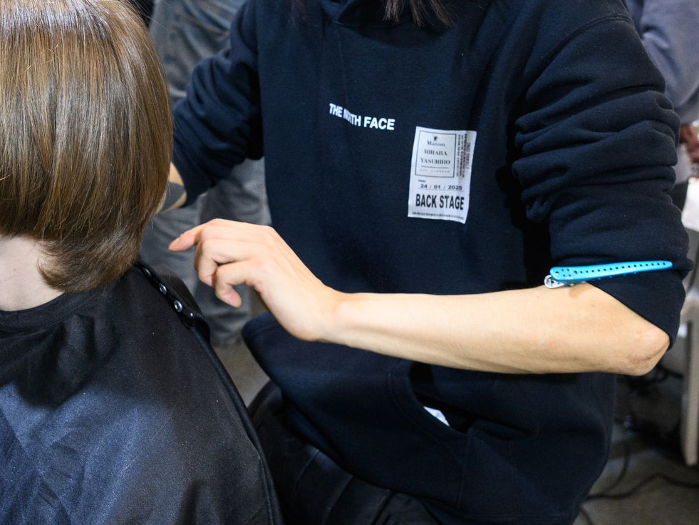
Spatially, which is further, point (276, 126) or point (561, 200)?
point (276, 126)

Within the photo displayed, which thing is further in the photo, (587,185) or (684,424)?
(684,424)

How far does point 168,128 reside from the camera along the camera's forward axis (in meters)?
0.98

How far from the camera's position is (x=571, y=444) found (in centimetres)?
98

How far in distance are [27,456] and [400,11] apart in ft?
1.80

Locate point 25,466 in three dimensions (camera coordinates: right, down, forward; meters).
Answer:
(-0.31, 0.20, 0.98)

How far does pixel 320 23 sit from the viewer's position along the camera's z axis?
1.04m

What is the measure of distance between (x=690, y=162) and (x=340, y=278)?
1704 mm

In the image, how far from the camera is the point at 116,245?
972 millimetres

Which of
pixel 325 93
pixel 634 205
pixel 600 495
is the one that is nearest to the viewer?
pixel 634 205

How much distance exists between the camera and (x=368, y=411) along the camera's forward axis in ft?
3.42

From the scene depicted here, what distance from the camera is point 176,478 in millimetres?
945

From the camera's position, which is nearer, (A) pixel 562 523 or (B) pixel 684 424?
(A) pixel 562 523

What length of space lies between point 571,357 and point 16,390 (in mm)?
525

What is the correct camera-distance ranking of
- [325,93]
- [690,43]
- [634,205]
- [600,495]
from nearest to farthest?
[634,205]
[325,93]
[690,43]
[600,495]

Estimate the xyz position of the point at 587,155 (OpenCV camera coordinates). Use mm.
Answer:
(179, -84, 843)

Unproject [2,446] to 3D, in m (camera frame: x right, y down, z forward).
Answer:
(-0.34, 0.18, 1.00)

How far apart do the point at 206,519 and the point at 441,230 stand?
34cm

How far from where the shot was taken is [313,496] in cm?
109

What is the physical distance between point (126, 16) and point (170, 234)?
68.6 inches

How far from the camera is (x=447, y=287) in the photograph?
1.00 metres

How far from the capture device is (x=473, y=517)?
1004 mm

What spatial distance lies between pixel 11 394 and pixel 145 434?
163 mm
